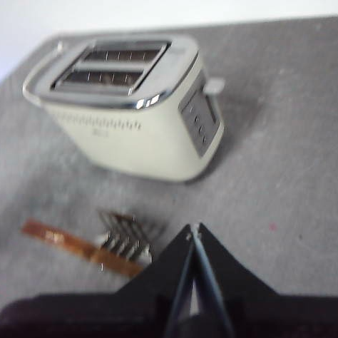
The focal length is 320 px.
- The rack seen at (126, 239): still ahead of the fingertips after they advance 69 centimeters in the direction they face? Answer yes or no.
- No.
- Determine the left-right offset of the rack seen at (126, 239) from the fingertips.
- Best guess: 4.0 inches to the left.
